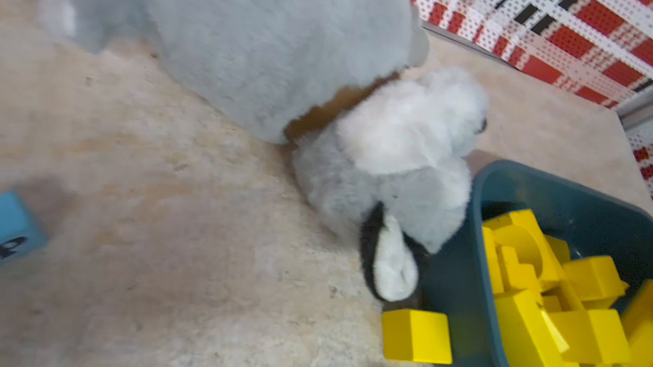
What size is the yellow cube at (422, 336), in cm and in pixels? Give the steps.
Actual size ≈ 4.1 cm
Opposite edges: (383, 336), (448, 336)
Size in the image = 448 - 383 = 65 px
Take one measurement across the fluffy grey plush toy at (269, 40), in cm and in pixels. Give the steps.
Actual size ≈ 18.8 cm
Opposite edges: (73, 40), (426, 40)
Size in the image = 426 - 73 = 353 px
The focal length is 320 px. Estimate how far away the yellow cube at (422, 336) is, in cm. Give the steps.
Distance from the camera = focal length × actual size / size in the image = 320 × 4.1 / 65 = 20.2 cm
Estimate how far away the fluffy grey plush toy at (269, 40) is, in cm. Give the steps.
Distance from the camera = focal length × actual size / size in the image = 320 × 18.8 / 353 = 17.0 cm
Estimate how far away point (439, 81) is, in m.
0.175
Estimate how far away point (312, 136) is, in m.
0.184
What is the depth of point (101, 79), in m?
0.208
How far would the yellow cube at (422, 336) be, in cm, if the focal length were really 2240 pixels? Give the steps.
Distance from the camera = focal length × actual size / size in the image = 2240 × 4.1 / 65 = 141.3 cm
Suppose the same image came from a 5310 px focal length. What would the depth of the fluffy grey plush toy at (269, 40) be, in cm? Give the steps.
Distance from the camera = focal length × actual size / size in the image = 5310 × 18.8 / 353 = 282.8 cm
